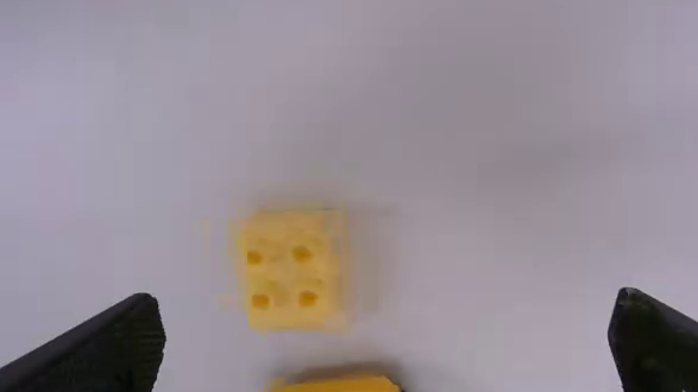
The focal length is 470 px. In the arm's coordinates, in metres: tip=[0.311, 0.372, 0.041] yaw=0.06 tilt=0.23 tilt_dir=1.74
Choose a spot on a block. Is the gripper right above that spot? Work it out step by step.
Block: at (289, 254)
Where the gripper would land: (390, 196)
Error right in the picture ≈ -0.034 m
Error up in the picture ≈ -0.015 m
Picture right, in the arm's axes = (cos(yaw), sin(yaw)) = (cos(0.06), sin(0.06)) = (0.998, 0.060)
Picture up, in the arm's axes = (-sin(yaw), cos(yaw)) = (-0.060, 0.998)
Move = error right × picture right + error up × picture up = -0.034 × (0.998, 0.060) + (-0.015) × (-0.060, 0.998) = (-0.033, -0.017) m
New position = tip + move = (0.311, 0.372) + (-0.033, -0.017) = (0.278, 0.355) m
Length of the move = √((-0.033)² + (-0.017)²) = 0.037 m
Lined up (within 0.02 m)? 0.037 ≥ 0.02, so no
